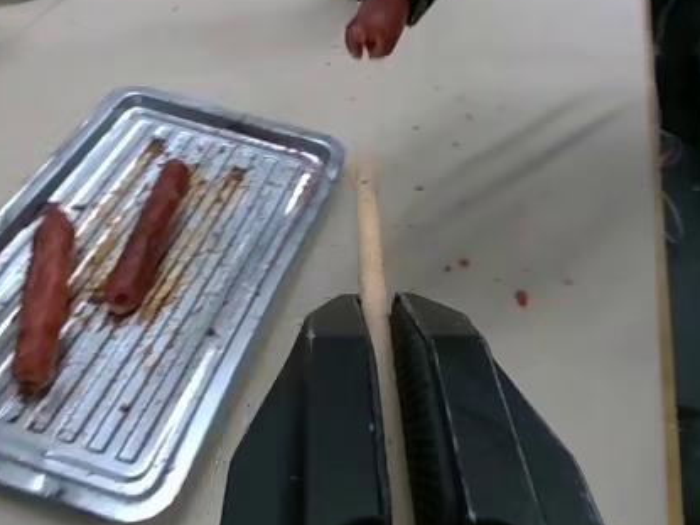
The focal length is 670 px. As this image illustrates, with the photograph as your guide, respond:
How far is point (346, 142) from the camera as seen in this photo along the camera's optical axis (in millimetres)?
373

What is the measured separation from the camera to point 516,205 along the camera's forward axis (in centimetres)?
35.6

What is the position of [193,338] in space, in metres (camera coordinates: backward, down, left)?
(-0.267, 0.031, 0.064)

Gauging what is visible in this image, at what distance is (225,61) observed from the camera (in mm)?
415

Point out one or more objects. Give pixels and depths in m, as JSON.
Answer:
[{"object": "skewer", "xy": [373, 237], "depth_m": 0.143}]

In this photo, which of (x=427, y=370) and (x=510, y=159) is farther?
(x=510, y=159)

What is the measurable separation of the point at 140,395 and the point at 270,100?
0.685 ft

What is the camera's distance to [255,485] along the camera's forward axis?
0.064m

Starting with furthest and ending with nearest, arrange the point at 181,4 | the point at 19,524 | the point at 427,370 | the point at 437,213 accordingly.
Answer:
the point at 181,4 → the point at 437,213 → the point at 19,524 → the point at 427,370

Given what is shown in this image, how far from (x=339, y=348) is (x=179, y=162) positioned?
0.883 feet

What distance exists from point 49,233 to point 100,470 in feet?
0.377

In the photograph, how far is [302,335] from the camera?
0.268 feet

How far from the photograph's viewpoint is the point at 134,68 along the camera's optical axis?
401mm

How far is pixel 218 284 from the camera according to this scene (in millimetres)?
287

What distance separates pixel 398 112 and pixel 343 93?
0.036 meters

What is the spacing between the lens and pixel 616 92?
1.454 feet

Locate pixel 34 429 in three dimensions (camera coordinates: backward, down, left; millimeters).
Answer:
(-233, 60, 114)

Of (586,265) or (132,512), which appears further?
(586,265)
